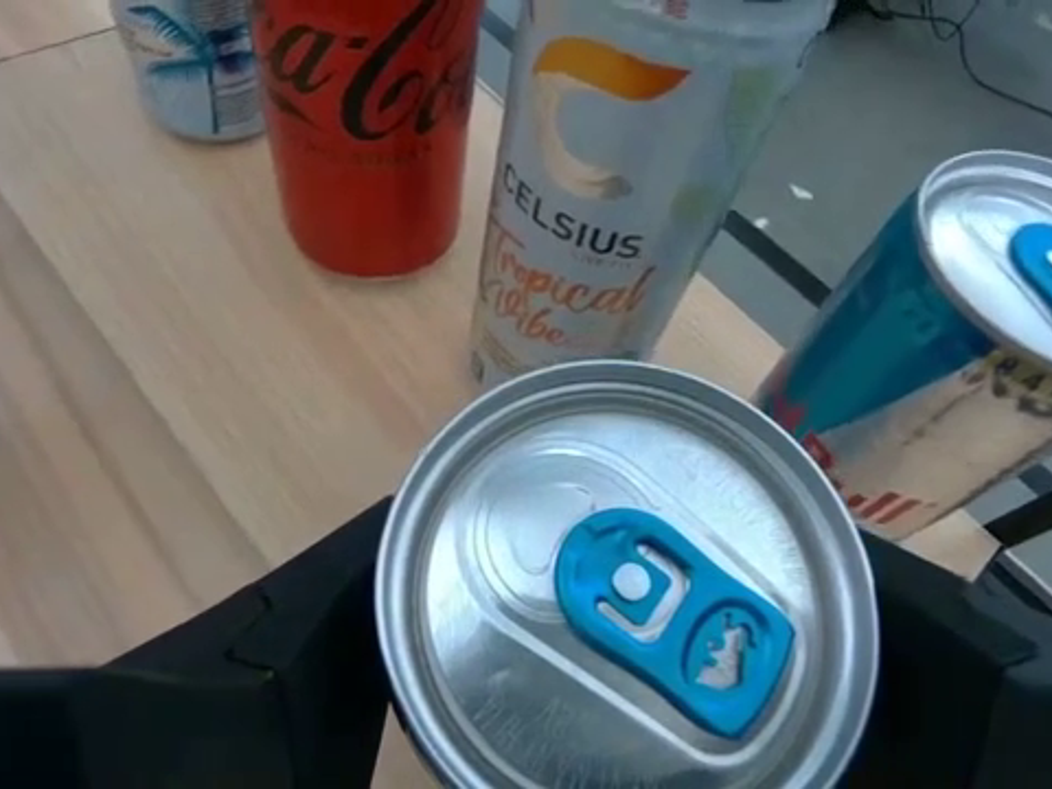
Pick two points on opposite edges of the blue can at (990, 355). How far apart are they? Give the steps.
Actual size ~ 5.3 cm
Edge pixels: (900, 206), (1049, 452)
Size in pixels = sqrt((1049 - 900)**2 + (452 - 206)**2) = 288 px
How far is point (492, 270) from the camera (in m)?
0.192
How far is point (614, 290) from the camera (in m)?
0.172
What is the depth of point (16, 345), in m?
0.279
